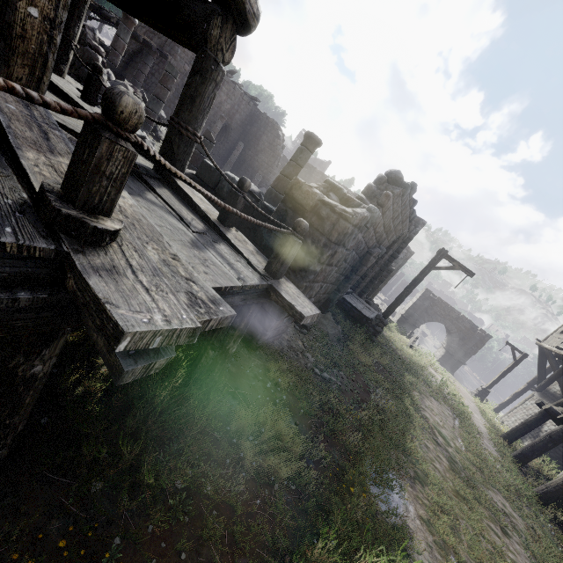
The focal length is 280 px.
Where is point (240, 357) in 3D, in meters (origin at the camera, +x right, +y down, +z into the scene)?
(-0.75, 1.39, 5.15)

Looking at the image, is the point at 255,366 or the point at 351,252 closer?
the point at 255,366

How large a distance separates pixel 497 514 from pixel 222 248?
777 cm

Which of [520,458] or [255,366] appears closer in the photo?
[255,366]

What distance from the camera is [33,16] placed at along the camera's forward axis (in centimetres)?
230

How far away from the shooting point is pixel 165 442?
2840 mm

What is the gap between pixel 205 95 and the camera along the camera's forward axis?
12.8 ft

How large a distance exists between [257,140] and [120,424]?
98.5ft

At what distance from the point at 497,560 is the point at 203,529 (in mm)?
5247

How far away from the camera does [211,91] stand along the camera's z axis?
3.92 meters

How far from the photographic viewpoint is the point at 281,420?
159 inches

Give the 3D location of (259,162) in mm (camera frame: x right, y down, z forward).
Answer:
(-2152, -11903, 28109)

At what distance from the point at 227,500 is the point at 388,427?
179 inches

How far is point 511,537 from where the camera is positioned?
220 inches

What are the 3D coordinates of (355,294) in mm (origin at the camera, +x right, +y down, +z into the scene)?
(4691, 805, 17766)

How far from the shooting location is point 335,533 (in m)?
3.19

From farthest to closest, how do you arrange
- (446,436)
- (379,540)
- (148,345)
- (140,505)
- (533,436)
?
(533,436) → (446,436) → (379,540) → (140,505) → (148,345)

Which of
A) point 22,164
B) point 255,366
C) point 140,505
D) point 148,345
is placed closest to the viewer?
point 148,345

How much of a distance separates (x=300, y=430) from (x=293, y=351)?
2.31 metres

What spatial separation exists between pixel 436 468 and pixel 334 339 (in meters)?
4.20

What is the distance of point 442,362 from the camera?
2961 centimetres

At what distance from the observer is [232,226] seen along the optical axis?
13.5 ft

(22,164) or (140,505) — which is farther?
(140,505)
